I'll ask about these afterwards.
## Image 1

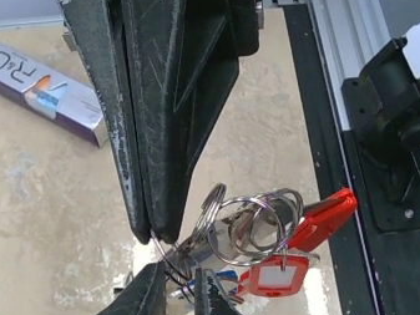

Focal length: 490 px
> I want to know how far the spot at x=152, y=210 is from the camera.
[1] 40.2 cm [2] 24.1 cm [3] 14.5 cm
3
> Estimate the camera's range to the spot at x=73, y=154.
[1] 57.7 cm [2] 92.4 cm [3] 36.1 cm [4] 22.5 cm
1
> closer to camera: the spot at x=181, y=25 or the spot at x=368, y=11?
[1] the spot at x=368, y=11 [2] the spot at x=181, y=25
2
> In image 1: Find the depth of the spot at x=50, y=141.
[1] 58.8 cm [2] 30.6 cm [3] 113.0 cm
1
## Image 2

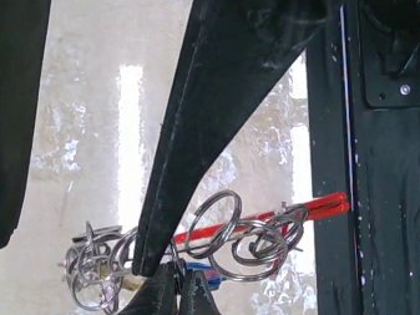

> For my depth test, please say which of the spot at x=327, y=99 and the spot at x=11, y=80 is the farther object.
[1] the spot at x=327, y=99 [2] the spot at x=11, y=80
1
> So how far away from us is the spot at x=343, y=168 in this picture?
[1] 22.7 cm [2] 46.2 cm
2
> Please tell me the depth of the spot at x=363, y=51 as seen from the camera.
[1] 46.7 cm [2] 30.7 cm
1
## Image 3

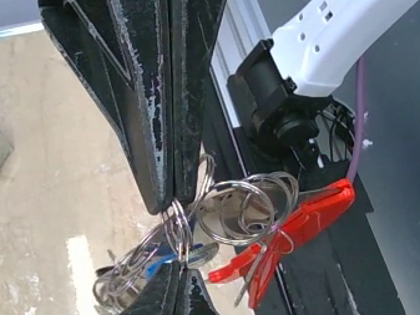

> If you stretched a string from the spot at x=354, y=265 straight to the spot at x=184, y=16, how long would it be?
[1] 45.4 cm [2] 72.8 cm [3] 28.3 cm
1
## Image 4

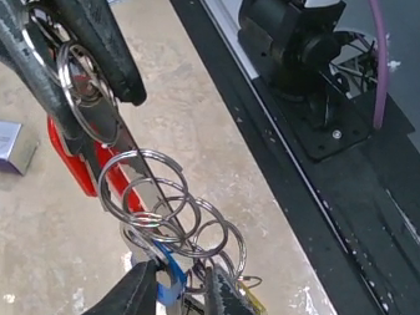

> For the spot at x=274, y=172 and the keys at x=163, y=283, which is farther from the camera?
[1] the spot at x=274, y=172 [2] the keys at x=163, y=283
1
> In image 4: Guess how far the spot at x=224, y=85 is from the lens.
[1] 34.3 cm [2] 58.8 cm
2
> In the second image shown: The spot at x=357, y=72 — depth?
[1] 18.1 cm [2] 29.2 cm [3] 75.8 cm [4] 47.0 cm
4
